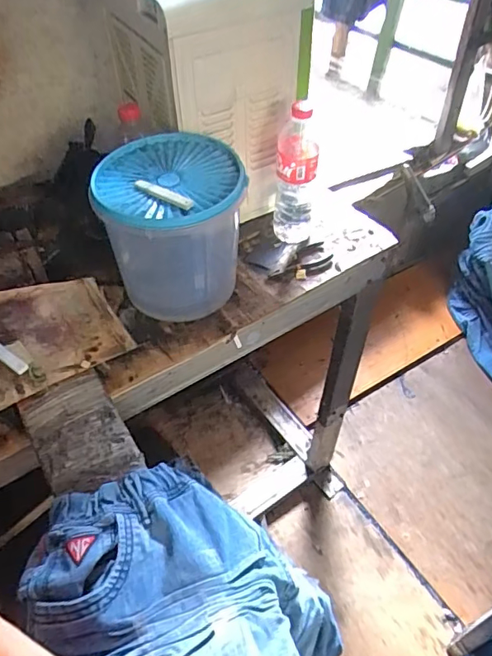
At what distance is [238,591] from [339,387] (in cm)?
74.6

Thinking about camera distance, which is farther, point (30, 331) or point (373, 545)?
point (373, 545)

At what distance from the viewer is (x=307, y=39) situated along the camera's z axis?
0.748m

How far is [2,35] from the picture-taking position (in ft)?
2.577

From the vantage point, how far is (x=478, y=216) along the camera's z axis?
1.756 m

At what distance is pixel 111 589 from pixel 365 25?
7.191ft

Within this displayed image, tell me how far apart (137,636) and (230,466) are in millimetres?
1031

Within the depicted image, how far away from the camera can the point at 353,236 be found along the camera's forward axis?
0.872 meters

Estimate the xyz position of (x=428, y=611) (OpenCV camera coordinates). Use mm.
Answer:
(455, 708, 1285)

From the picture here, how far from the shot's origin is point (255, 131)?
2.583ft

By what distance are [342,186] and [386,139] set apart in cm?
36.6

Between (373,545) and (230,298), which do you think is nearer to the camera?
(230,298)

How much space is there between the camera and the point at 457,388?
171.2 cm

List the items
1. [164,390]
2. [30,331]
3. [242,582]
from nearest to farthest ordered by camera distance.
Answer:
[242,582]
[30,331]
[164,390]

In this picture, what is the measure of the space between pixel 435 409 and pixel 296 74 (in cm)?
122.0

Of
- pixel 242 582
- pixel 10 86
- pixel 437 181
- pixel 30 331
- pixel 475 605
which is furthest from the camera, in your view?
pixel 437 181

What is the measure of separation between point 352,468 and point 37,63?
1227 millimetres

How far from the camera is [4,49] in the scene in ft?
2.642

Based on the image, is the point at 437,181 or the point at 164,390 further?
the point at 437,181

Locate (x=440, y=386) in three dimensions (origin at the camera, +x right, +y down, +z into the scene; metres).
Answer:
(0.646, 0.194, 1.710)

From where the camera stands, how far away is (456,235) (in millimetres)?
2070

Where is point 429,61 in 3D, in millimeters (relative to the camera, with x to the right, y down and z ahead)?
(719, -1042, 2013)

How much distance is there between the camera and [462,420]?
64.04 inches
